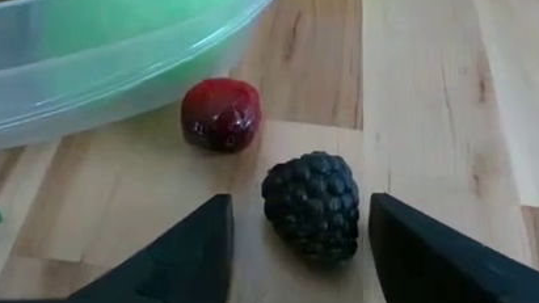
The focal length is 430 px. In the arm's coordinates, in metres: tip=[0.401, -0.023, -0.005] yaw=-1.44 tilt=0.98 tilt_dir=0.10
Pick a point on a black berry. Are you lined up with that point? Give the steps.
Black berry: pixel (312, 203)
Spot straight below the gripper: (306, 212)
Error right in the image ≈ 0.001 m
Error up in the image ≈ -0.003 m
Image right, in the arm's axes = (cos(yaw), sin(yaw)) = (cos(-1.44), sin(-1.44)) = (0.130, -0.991)
Image up, in the arm's axes = (-sin(yaw), cos(yaw)) = (0.991, 0.130)
Move = error right × image right + error up × image up = 0.001 × (0.130, -0.991) + (-0.003) × (0.991, 0.130) = (-0.003, -0.001) m
Goal = tip + move = (0.401, -0.023) + (-0.003, -0.001) = (0.398, -0.024) m
Distance to move = √((-0.003)² + (-0.001)²) = 0.003 m
Lined up (within 0.02 m)? 0.003 < 0.02, so yes
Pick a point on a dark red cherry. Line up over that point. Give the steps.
Dark red cherry: pixel (220, 116)
Spot straight below the gripper: (306, 212)
Error right in the image ≈ -0.022 m
Error up in the image ≈ 0.022 m
Image right, in the arm's axes = (cos(yaw), sin(yaw)) = (cos(-1.44), sin(-1.44)) = (0.130, -0.991)
Image up, in the arm's axes = (-sin(yaw), cos(yaw)) = (0.991, 0.130)
Move = error right × image right + error up × image up = -0.022 × (0.130, -0.991) + 0.022 × (0.991, 0.130) = (0.019, 0.025) m
Goal = tip + move = (0.401, -0.023) + (0.019, 0.025) = (0.420, 0.002) m
Distance to move = √(0.019² + 0.025²) = 0.031 m
Lined up to begin with (within 0.02 m)? 0.031 ≥ 0.02, so no
